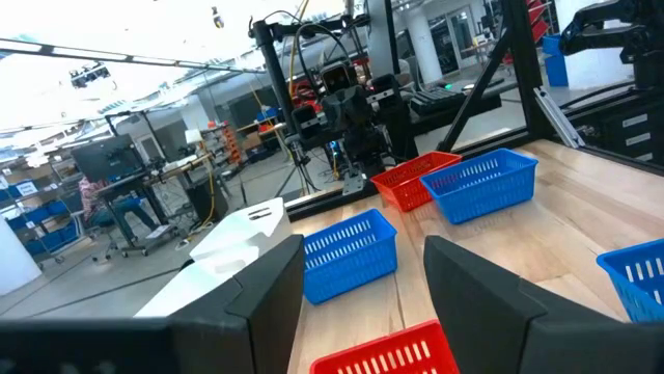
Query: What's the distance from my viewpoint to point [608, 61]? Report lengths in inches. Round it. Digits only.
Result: 104
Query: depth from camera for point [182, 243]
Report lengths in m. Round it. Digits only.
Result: 3.34
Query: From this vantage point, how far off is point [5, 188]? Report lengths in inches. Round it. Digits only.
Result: 149
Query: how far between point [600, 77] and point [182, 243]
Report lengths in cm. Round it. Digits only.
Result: 402
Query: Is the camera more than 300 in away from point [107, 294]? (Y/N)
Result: N
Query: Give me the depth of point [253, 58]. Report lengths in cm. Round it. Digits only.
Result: 437
